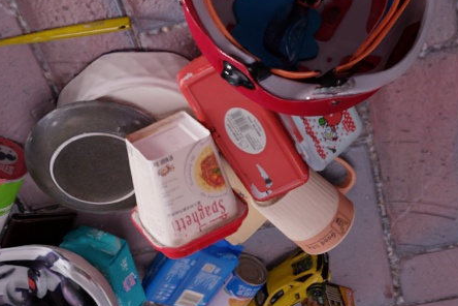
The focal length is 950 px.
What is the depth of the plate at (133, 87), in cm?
110.5
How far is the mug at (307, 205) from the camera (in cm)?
115.4
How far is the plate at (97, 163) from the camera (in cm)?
110.0
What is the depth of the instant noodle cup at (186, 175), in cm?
104.9
